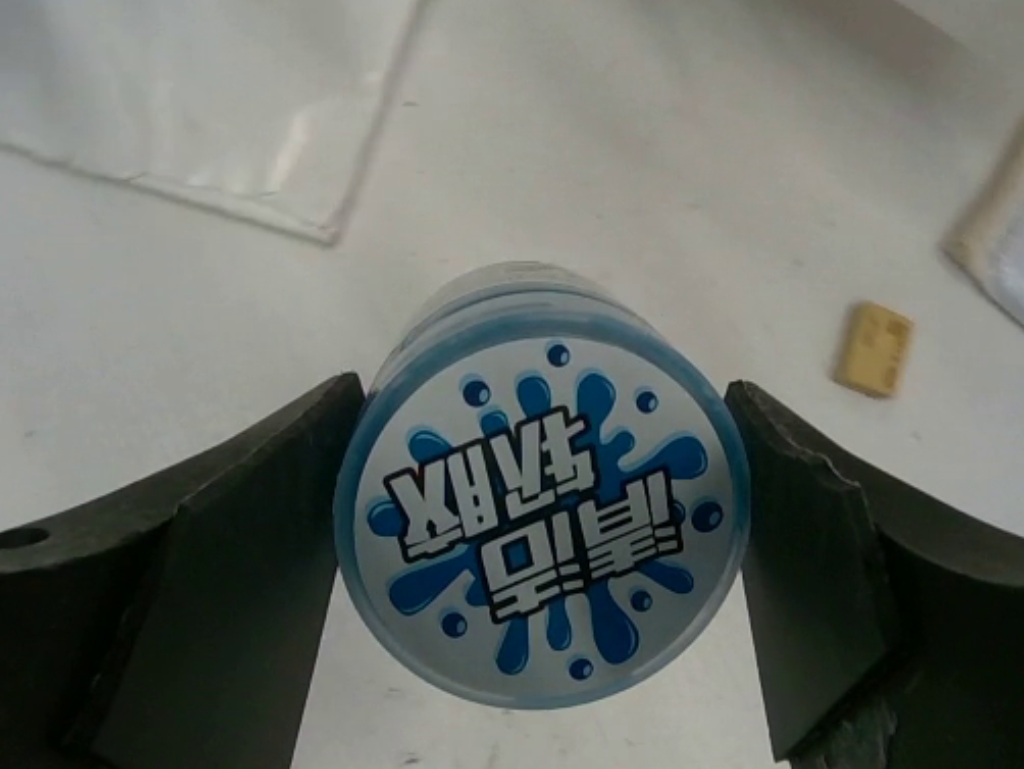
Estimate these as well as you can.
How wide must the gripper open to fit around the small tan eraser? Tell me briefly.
Around 2 centimeters, I'd say.

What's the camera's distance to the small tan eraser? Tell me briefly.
The small tan eraser sits about 30 centimeters away.

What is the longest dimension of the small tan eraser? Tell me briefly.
Maybe 4 centimeters.

